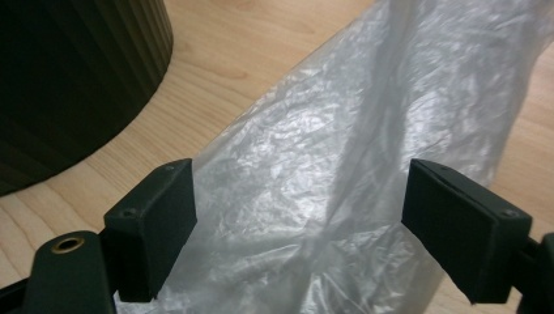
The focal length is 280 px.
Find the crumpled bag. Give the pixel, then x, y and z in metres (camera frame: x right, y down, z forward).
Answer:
(339,162), at (0.031, 0.002, 0.140)

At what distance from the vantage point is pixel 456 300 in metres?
0.11

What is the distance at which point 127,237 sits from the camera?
0.211 ft

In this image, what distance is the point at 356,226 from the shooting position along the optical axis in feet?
0.39

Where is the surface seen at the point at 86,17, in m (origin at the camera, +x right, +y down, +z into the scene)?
(-0.076, -0.056, 0.113)

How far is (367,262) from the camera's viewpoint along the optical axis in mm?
110

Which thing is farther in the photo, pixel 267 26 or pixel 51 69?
pixel 267 26

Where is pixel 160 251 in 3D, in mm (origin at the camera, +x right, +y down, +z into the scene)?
(-30, 24, 72)

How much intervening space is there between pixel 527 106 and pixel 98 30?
8.50 inches

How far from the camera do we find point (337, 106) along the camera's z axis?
156mm

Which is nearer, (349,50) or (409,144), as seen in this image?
(409,144)

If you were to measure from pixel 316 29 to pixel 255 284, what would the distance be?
166mm

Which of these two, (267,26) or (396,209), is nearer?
(396,209)

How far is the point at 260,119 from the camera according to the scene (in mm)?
154

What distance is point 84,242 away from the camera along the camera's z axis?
2.40 inches

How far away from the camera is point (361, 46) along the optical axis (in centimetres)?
17.3

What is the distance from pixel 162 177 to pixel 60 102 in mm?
75

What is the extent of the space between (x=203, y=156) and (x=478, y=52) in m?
0.15
